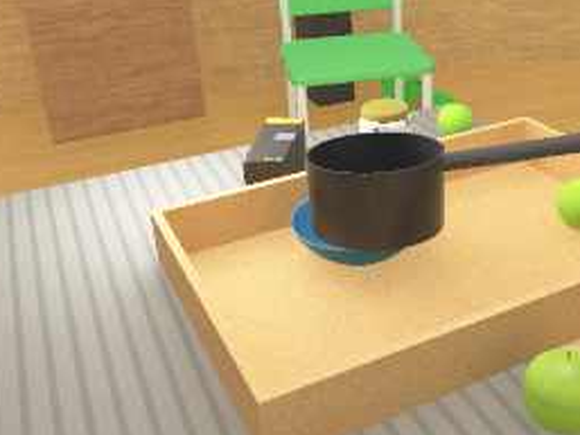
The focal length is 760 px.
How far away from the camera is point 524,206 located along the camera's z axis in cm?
105.8

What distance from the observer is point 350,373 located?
68.5cm

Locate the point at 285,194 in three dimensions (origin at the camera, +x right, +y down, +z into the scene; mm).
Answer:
(-4, -31, 1043)

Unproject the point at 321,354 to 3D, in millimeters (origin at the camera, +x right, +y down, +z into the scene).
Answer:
(35, 145, 817)

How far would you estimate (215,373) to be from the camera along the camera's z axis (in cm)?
81.4

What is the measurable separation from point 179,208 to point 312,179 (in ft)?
0.653

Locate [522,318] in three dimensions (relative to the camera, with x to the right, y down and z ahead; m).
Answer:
(0.233, 0.102, 0.748)

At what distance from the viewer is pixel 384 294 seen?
90.3 cm

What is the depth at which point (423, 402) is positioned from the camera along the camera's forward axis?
74.0 cm

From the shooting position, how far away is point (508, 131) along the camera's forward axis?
115.1cm

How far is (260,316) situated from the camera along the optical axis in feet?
2.913

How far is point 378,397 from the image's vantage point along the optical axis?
2.336ft

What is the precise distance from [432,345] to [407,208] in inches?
7.49

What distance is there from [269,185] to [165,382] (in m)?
0.318

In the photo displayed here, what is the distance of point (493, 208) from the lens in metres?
1.061

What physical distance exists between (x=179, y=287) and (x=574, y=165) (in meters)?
0.589
